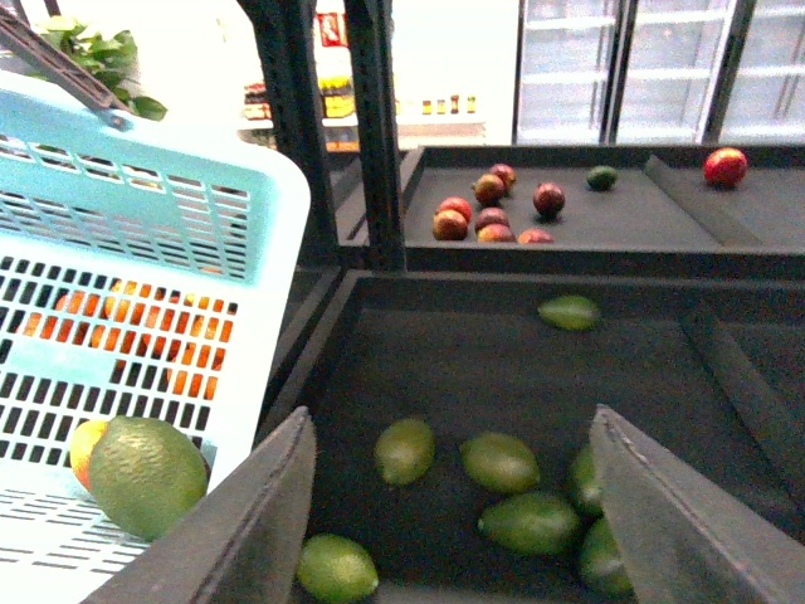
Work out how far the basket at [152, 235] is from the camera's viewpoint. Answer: About 40.2 cm
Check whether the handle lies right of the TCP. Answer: No
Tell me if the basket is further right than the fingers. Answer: No
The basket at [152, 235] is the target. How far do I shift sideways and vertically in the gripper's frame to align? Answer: 21.1 cm left, 8.1 cm down
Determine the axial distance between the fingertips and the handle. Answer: About 21.2 cm
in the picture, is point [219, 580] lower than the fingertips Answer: Yes
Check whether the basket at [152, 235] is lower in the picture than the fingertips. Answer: No
